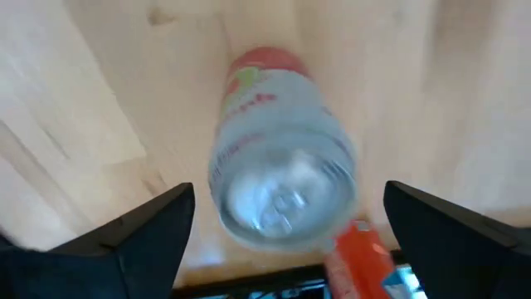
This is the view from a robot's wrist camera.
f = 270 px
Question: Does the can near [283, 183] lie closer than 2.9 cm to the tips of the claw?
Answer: yes

